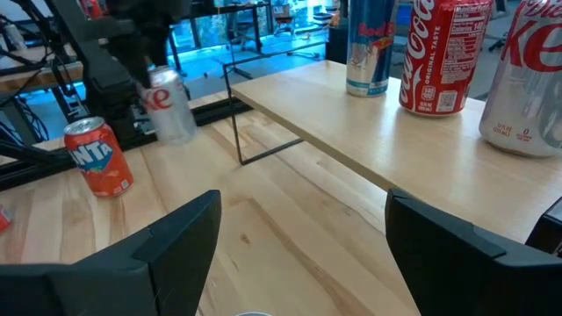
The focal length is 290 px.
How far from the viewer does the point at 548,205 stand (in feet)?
0.60

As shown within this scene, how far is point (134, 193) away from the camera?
1.563 feet

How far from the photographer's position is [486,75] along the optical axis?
293.7 cm

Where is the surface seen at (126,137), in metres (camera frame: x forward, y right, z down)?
(0.594, -0.319, -0.041)

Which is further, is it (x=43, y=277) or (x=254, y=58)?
(x=254, y=58)

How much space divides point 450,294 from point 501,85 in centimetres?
21.4

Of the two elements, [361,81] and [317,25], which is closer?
[361,81]

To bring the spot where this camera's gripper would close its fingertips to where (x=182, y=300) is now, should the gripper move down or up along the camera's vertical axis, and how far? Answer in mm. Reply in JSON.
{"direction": "down", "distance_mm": 18}

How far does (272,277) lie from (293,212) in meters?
0.11

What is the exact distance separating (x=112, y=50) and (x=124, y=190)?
0.740 ft

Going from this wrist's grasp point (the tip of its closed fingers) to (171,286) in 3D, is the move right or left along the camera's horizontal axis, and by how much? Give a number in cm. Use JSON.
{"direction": "left", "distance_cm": 3.6}

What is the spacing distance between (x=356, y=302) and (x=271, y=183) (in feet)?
0.75

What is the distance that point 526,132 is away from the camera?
0.703 ft

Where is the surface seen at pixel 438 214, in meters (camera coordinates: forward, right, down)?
(0.085, 0.048, 0.017)

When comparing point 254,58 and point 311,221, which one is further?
point 254,58

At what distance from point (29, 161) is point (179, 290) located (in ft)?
2.11

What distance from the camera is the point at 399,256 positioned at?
0.10 m

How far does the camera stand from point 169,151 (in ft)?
1.93

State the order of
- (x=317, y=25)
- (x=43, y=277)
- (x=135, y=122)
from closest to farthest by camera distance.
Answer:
(x=43, y=277) < (x=135, y=122) < (x=317, y=25)

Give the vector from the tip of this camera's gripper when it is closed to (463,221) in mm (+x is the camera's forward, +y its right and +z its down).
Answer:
(-28, 43, 0)

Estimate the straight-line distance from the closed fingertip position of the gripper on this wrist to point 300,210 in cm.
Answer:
30.8

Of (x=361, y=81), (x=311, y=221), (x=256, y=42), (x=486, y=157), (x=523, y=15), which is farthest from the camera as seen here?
(x=256, y=42)

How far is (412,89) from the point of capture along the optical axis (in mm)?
289

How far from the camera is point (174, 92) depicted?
439mm

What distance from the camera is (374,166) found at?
237mm

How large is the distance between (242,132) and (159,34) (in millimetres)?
261

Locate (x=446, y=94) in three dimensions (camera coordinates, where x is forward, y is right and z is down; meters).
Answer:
(0.273, 0.163, -0.061)
